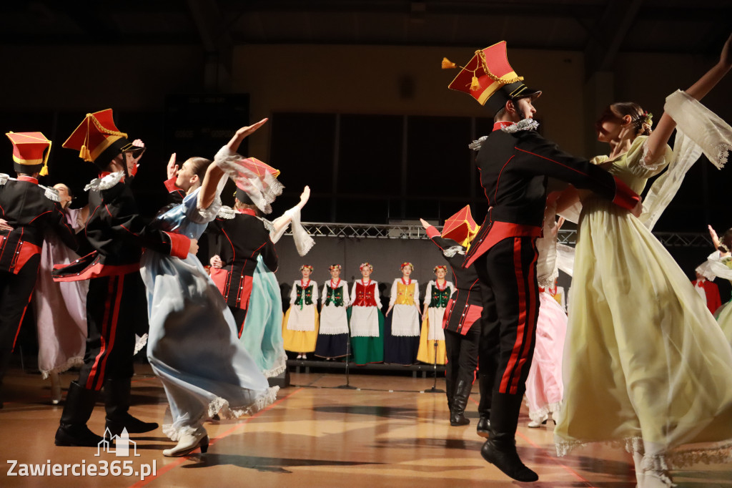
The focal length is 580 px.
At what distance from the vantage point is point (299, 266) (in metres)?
9.40

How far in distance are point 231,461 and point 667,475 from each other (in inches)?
74.7

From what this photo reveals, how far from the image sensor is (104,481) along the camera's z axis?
2355mm

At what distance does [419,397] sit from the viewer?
247 inches

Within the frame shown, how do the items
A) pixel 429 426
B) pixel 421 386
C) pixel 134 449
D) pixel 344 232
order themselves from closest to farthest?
1. pixel 134 449
2. pixel 429 426
3. pixel 421 386
4. pixel 344 232

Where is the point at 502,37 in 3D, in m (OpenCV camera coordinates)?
(2.45, -3.71, 10.41)

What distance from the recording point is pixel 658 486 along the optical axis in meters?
1.94

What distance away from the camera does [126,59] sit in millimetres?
10883

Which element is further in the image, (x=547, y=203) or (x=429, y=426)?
(x=429, y=426)

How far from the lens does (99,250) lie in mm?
2873

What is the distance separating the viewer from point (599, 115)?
32.0 feet

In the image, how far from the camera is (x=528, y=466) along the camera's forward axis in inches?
117

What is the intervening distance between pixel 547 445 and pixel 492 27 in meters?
8.39

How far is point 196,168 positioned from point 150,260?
0.65 meters

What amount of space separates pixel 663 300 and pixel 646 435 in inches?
18.7

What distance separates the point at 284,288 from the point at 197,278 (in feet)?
21.5

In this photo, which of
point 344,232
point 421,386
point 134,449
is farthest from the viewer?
point 344,232

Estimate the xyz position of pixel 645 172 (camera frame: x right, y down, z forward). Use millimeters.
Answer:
(1113, -286, 2301)

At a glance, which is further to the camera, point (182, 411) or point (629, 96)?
point (629, 96)

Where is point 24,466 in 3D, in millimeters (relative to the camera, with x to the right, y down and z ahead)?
(-1495, 972, 2535)

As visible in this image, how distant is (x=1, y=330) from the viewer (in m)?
3.68

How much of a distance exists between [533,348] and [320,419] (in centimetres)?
245
